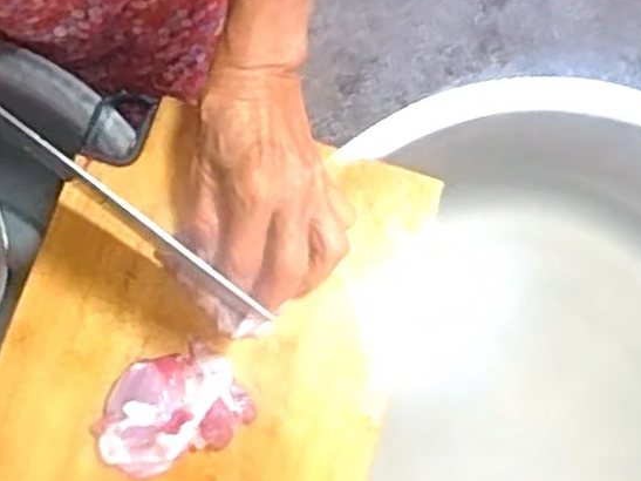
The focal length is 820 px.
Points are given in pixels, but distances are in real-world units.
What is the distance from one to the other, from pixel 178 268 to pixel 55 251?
0.08m

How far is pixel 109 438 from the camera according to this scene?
1.508 feet

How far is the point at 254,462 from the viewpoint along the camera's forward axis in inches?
18.90

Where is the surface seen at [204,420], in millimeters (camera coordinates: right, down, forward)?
(-66, 101, 461)

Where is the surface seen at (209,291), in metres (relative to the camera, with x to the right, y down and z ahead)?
(-0.066, 0.030, 0.479)

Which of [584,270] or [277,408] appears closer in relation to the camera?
[277,408]

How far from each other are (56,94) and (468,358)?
1.183 feet

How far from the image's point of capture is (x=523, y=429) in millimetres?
623

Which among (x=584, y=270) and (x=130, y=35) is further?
(x=584, y=270)

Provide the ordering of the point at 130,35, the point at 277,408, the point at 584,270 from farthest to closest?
the point at 584,270, the point at 130,35, the point at 277,408

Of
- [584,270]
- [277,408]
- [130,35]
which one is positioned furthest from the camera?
[584,270]

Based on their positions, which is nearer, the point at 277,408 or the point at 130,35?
the point at 277,408

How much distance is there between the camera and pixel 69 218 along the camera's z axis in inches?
19.60

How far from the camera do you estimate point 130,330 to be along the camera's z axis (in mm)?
489

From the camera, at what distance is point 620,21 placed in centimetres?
131.5

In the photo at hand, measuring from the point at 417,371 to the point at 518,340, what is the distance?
0.08 metres

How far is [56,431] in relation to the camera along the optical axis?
0.47m

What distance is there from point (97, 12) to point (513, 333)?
385 mm

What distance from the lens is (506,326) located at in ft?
2.12

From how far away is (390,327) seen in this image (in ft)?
2.12

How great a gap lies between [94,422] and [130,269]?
0.09 metres

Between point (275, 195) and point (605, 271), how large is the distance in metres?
0.32

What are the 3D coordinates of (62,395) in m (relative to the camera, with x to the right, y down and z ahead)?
(-0.152, 0.091, 0.475)
